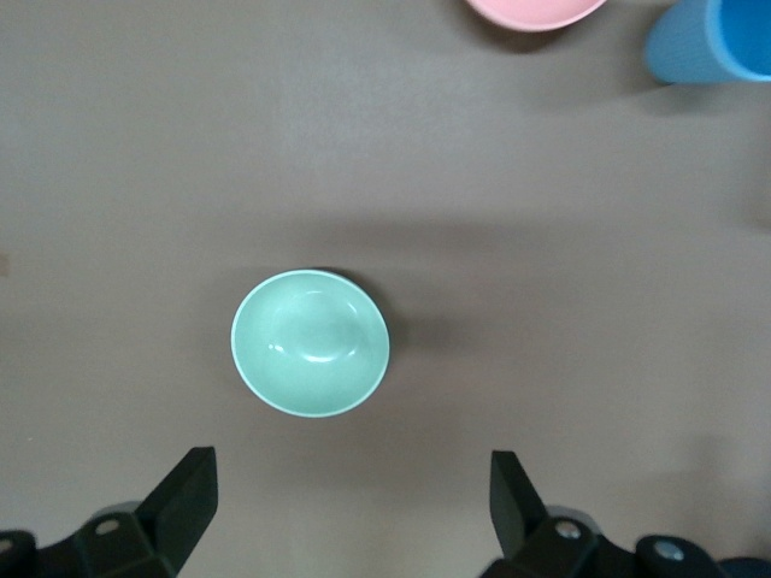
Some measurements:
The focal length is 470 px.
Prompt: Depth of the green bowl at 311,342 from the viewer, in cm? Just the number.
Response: 44.6

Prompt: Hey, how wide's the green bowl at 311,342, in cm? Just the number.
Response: 13.7

